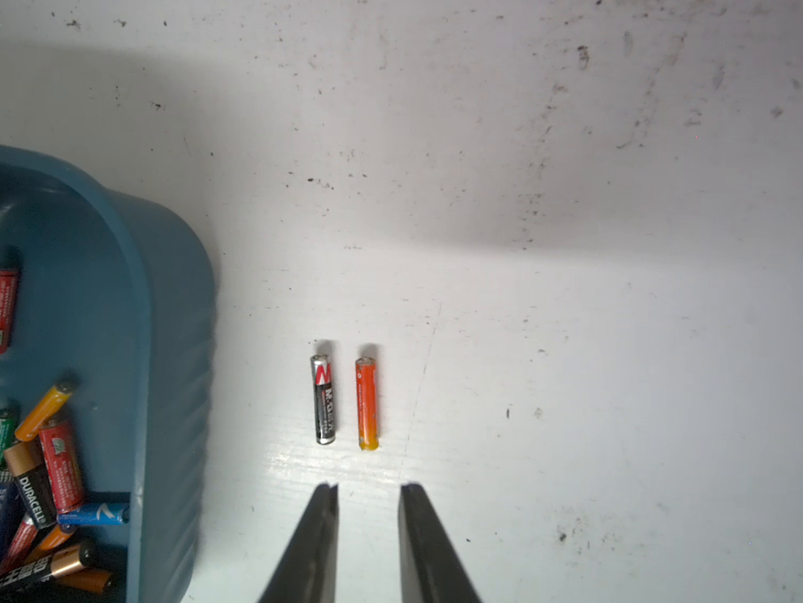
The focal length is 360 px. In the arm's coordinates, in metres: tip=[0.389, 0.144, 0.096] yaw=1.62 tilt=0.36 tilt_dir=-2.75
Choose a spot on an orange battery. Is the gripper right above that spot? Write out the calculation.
Orange battery: pixel (364, 364)
Where the gripper would land: (382, 383)
Error right in the picture ≈ -0.008 m
Error up in the picture ≈ 0.011 m
Picture right, in the arm's axes = (cos(yaw), sin(yaw)) = (cos(1.62), sin(1.62)) = (-0.049, 0.999)
Picture up, in the arm's axes = (-sin(yaw), cos(yaw)) = (-0.999, -0.049)
Move = error right × picture right + error up × picture up = -0.008 × (-0.049, 0.999) + 0.011 × (-0.999, -0.049) = (-0.011, -0.009) m
New position = tip + move = (0.389, 0.144) + (-0.011, -0.009) = (0.378, 0.135) m
Distance to move = √((-0.011)² + (-0.009)²) = 0.014 m
Lined up (within 0.02 m)? 0.014 < 0.02, so yes
